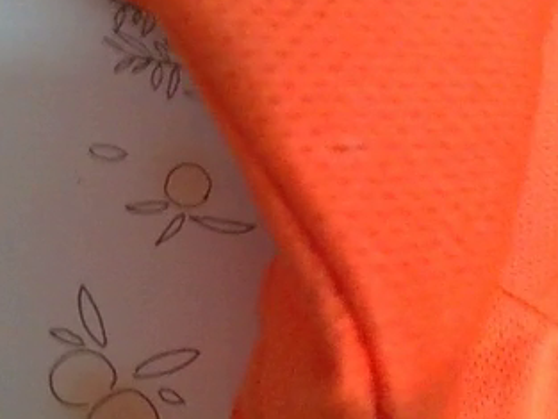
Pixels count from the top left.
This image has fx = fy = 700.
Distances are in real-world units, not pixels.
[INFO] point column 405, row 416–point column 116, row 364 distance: 2.6 inches
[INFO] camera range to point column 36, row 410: 4.2 inches
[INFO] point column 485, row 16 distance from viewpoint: 2.6 inches
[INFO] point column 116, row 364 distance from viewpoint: 4.5 inches
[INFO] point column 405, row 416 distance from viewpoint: 2.4 inches
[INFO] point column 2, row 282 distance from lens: 4.3 inches
